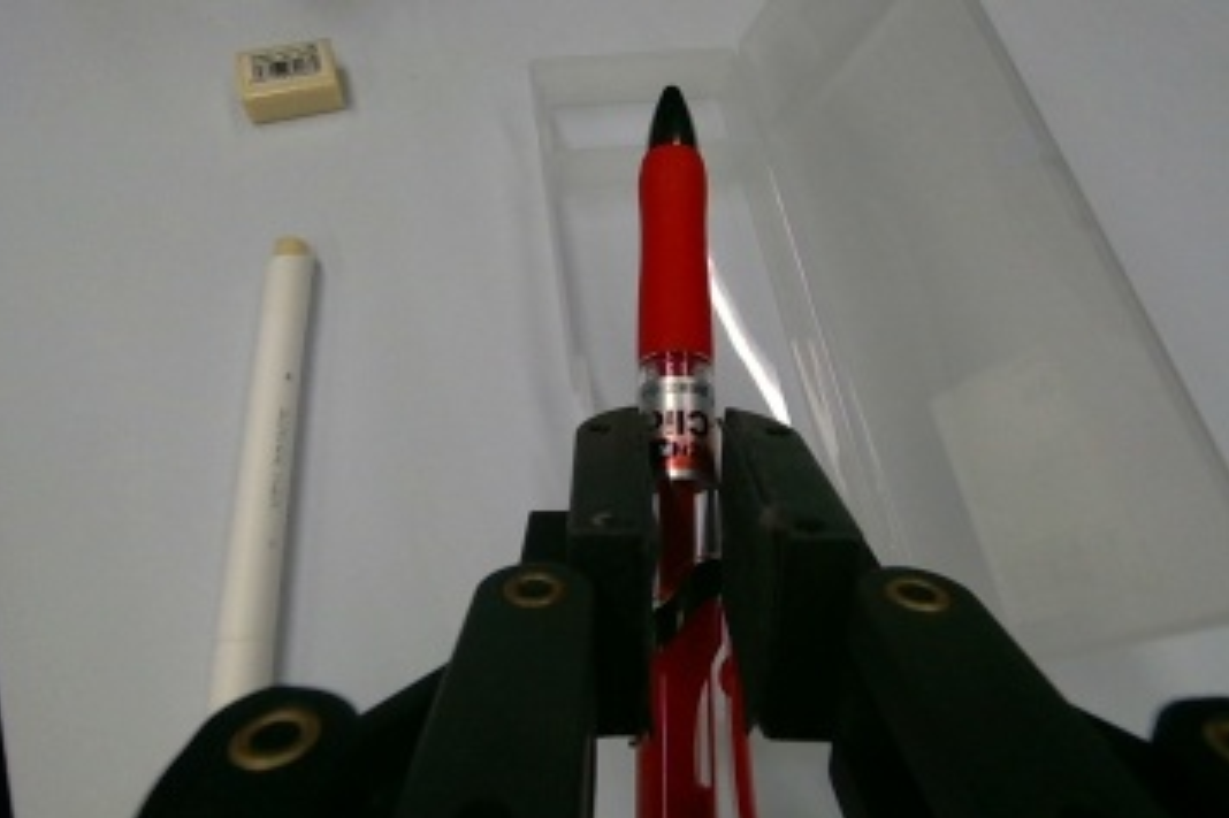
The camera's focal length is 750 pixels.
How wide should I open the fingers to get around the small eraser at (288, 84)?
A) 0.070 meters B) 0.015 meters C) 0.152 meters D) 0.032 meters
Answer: D
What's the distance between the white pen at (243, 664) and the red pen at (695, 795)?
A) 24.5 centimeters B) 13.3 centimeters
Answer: B
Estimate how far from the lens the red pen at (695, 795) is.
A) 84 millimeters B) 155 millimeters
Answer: A
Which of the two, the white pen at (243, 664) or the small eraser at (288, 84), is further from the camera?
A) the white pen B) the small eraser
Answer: B
